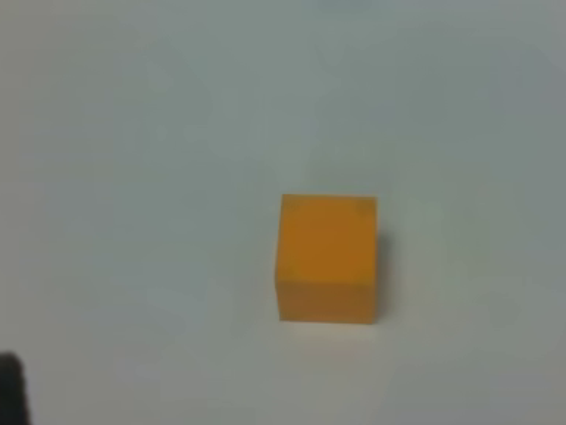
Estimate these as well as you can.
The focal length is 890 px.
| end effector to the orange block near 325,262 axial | 21 cm |
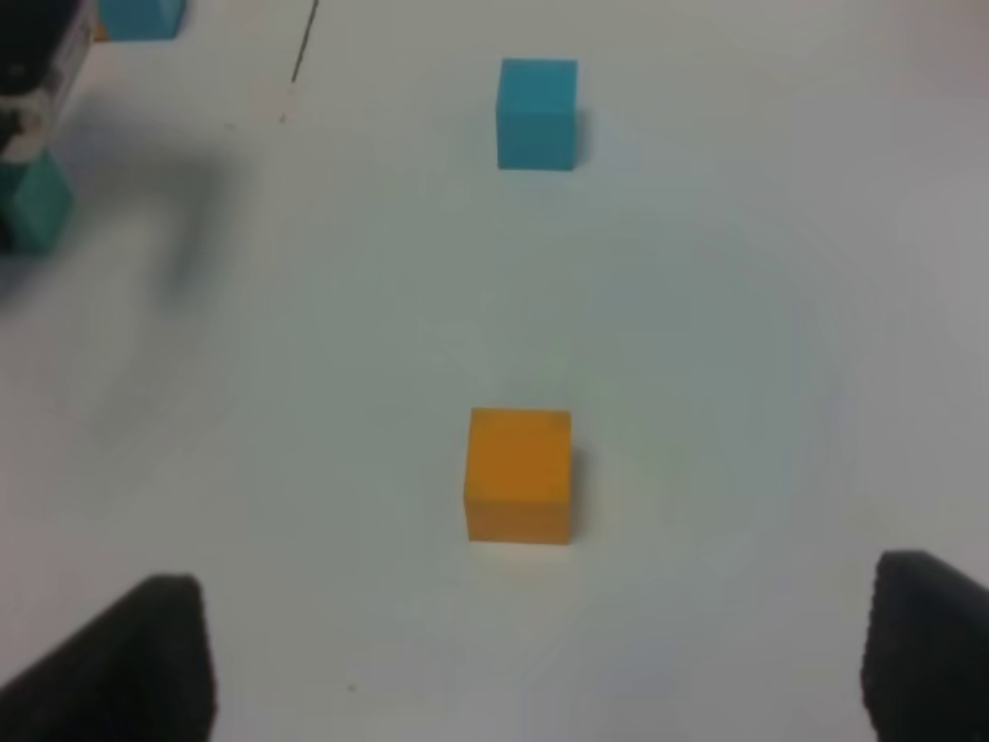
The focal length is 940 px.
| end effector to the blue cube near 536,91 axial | 41 cm |
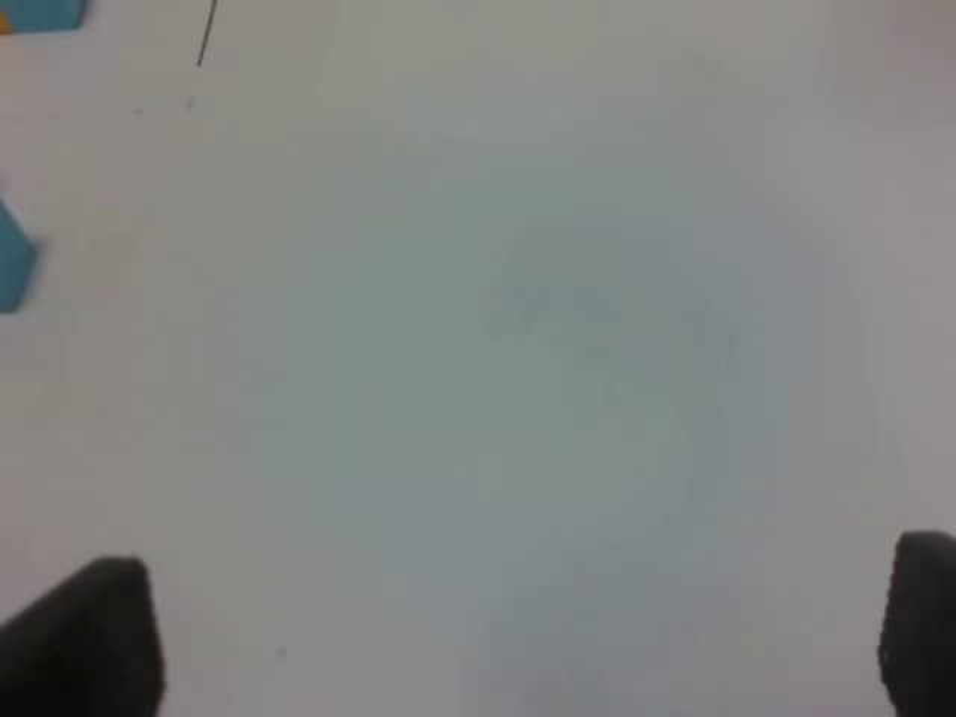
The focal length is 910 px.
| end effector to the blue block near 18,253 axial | 34 cm |
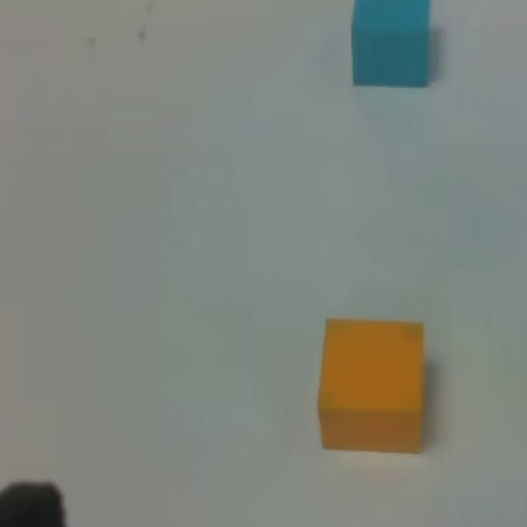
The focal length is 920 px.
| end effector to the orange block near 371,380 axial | 22 cm |
